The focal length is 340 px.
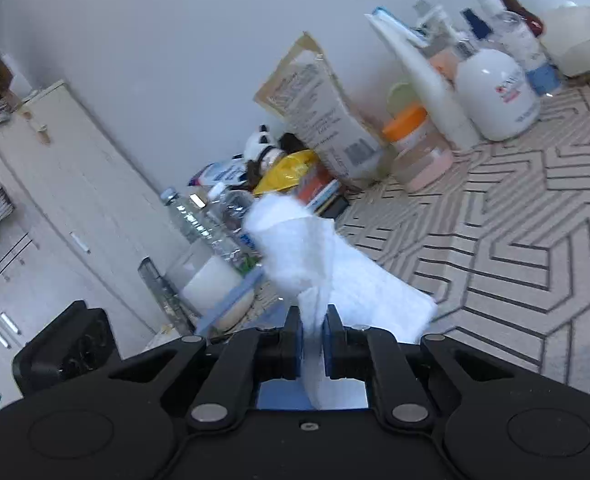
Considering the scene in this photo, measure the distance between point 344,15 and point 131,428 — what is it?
563 mm

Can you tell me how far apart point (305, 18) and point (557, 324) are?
0.561 meters

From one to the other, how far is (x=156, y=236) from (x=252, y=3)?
888 millimetres

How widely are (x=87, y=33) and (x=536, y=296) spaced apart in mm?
1245

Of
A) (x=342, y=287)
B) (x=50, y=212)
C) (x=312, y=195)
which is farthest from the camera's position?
(x=50, y=212)

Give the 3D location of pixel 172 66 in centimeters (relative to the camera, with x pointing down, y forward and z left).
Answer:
(-43.0, 73.1, 30.9)

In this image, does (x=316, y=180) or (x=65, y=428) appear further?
(x=316, y=180)

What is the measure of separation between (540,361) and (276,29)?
619 mm

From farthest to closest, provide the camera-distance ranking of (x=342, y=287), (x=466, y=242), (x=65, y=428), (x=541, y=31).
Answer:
(x=541, y=31), (x=466, y=242), (x=342, y=287), (x=65, y=428)

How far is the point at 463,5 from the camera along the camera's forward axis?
33.5 centimetres

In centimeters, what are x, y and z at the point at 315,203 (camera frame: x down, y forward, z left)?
(-5.4, 50.6, -3.0)

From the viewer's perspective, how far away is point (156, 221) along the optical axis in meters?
1.189

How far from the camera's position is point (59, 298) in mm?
925

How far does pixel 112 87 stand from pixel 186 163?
382 mm

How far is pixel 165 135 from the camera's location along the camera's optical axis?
0.928 meters

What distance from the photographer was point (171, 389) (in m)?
0.066

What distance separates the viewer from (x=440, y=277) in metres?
0.221

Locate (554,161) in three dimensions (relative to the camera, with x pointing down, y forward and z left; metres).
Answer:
(-0.059, 0.198, -0.196)

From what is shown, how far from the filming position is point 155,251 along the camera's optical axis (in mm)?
1161

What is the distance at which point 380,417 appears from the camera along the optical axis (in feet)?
0.181

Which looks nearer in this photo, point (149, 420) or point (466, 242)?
point (149, 420)

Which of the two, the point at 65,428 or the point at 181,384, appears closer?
the point at 65,428

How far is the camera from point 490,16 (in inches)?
9.73
